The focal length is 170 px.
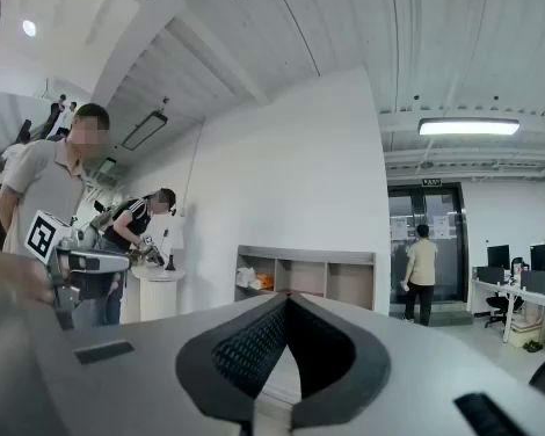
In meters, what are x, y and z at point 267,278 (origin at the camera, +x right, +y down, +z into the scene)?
(-0.038, 0.394, 1.110)

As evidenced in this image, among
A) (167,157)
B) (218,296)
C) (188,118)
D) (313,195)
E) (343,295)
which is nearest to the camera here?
(343,295)

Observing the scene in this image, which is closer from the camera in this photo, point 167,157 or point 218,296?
point 218,296

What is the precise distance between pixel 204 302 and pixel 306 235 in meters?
1.124

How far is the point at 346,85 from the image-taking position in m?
1.151

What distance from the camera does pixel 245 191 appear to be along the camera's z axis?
145.2 centimetres

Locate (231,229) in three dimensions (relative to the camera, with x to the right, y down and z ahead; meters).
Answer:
(-0.344, 0.092, 1.457)

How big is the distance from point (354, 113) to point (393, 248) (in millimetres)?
2927

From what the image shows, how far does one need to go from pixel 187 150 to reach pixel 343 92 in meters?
1.951

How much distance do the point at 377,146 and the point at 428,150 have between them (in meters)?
1.632

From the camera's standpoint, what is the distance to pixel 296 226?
3.816 ft

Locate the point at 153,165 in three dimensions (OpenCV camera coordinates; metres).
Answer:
(-2.032, -0.869, 2.650)

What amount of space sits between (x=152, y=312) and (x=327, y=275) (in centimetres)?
131.5

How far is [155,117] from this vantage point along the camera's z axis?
5.128 feet

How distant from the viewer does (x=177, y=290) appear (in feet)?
5.638

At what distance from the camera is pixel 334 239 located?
102.0cm

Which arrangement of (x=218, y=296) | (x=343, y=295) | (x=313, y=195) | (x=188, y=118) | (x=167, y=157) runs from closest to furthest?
(x=343, y=295)
(x=313, y=195)
(x=218, y=296)
(x=188, y=118)
(x=167, y=157)

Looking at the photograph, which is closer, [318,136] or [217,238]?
[318,136]

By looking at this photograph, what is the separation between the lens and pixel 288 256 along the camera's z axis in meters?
1.074

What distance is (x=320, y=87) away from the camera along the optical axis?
1.270 m

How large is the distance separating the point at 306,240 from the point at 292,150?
69.8 cm

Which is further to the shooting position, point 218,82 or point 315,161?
point 218,82

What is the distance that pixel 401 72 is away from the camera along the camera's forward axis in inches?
41.22
